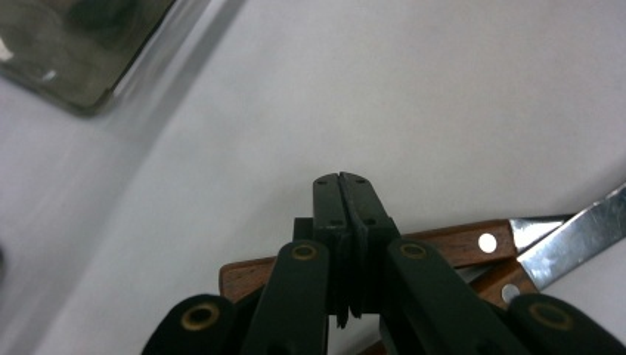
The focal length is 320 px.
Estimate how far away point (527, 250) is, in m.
0.106
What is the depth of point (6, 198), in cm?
11.5
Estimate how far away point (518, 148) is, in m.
0.122
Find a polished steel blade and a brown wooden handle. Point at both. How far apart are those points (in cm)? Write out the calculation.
Polished steel blade: pixel (594, 230), depth: about 10.9 cm
Brown wooden handle: pixel (455, 240), depth: about 10.3 cm
Gap across the image: about 5.1 cm
Depth gap = 10.9 - 10.3 = 0.6 cm
Straight-line distance = sqrt(gap across the image^2 + depth gap^2) = sqrt(5.1^2 + 0.6^2) = 5.1 cm
